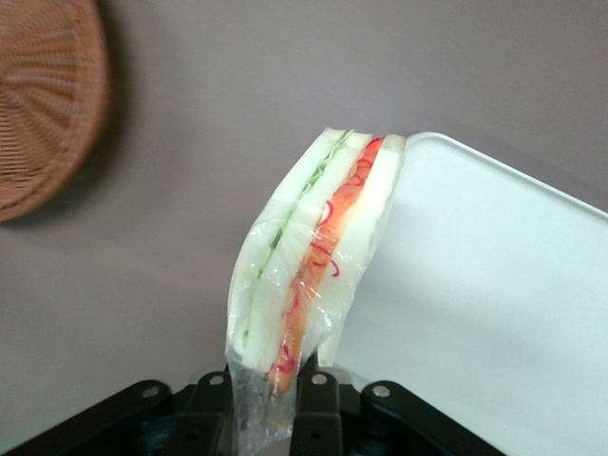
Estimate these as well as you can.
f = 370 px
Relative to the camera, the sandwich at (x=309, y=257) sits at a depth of 0.14 m.
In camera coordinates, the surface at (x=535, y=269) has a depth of 0.34 m.
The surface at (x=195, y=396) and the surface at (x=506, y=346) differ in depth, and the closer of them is the surface at (x=195, y=396).
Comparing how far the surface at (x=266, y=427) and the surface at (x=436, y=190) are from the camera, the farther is the surface at (x=436, y=190).
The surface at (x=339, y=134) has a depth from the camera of 0.20 m.
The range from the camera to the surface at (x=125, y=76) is 0.36 m.
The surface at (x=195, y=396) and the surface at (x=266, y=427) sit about 0.03 m from each other.
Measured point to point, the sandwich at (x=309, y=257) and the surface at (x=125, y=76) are 0.33 m apart.
